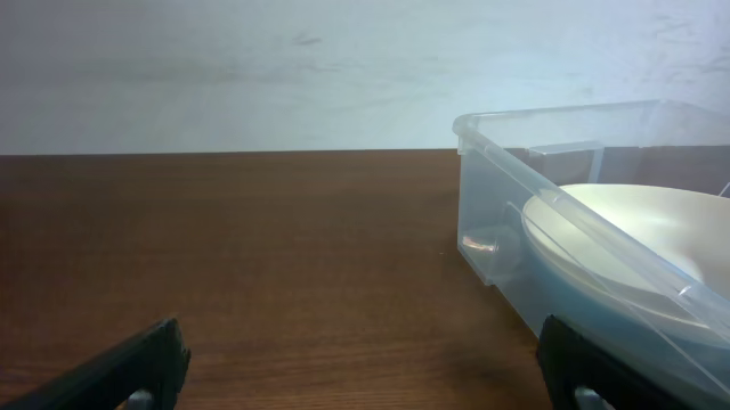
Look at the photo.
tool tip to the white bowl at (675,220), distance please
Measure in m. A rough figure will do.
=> 0.39
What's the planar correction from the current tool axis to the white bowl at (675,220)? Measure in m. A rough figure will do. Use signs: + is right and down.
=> (0.30, 0.10)
